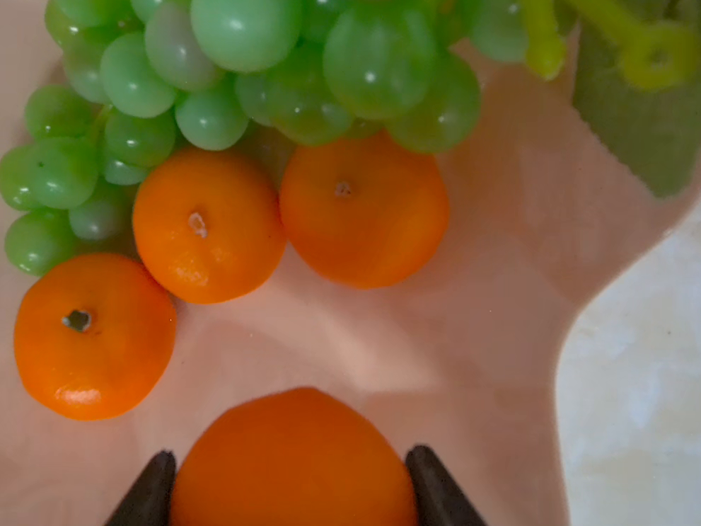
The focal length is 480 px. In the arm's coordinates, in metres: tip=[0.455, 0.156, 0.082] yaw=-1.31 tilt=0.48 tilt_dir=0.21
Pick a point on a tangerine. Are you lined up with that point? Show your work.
Tangerine: pixel (294, 522)
Going straight down, the gripper lands at: (298, 481)
Error right in the picture ≈ -0.001 m
Error up in the picture ≈ 0.005 m (as if seen from straight overhead; perspective puts the point's pixel below the landing spot)
Picture right, in the arm's axes = (cos(yaw), sin(yaw)) = (cos(-1.31), sin(-1.31)) = (0.258, -0.966)
Picture up, in the arm's axes = (-sin(yaw), cos(yaw)) = (0.966, 0.258)
Move = error right · picture right + error up · picture up = -0.001 · (0.258, -0.966) + 0.005 · (0.966, 0.258) = (0.005, 0.002) m
Goal = tip + move = (0.455, 0.156) + (0.005, 0.002) = (0.460, 0.158) m
Distance to move = √(0.005² + 0.002²) = 0.005 m
Lined up (within 0.02 m)? 0.005 < 0.02, so yes
